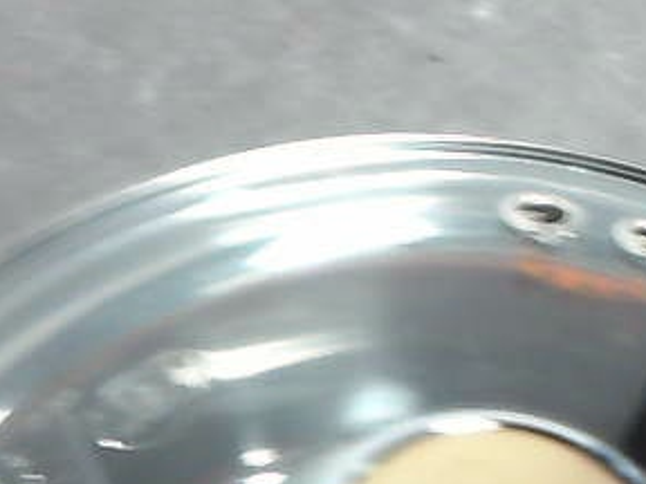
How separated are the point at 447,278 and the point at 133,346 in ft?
0.20

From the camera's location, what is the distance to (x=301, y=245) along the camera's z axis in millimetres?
201

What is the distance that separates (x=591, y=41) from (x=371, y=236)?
0.974ft

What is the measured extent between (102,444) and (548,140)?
0.28 metres

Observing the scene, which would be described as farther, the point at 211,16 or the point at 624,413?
the point at 211,16

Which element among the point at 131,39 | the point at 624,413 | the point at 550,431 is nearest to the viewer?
the point at 550,431

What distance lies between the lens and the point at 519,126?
429mm

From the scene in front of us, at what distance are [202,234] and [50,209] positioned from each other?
227 mm

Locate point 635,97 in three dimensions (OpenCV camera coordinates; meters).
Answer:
(0.135, -0.063, 0.437)

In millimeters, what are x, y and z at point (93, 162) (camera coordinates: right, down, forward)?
(-91, -31, 426)

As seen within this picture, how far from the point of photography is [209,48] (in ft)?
1.53

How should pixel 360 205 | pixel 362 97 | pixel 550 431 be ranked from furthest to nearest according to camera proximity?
pixel 362 97 → pixel 360 205 → pixel 550 431

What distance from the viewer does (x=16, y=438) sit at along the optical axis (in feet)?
0.58

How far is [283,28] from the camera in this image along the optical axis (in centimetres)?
47.5

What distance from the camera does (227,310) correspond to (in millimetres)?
195

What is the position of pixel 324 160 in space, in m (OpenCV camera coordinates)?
(0.000, -0.016, 0.209)

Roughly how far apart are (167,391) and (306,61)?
29.2cm

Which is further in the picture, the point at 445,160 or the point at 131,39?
the point at 131,39

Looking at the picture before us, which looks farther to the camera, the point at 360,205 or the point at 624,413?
the point at 360,205

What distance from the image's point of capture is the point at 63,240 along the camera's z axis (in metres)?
0.20

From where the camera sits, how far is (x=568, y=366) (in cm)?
19.0

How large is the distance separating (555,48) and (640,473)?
0.37 metres

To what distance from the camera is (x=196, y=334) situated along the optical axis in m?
0.19
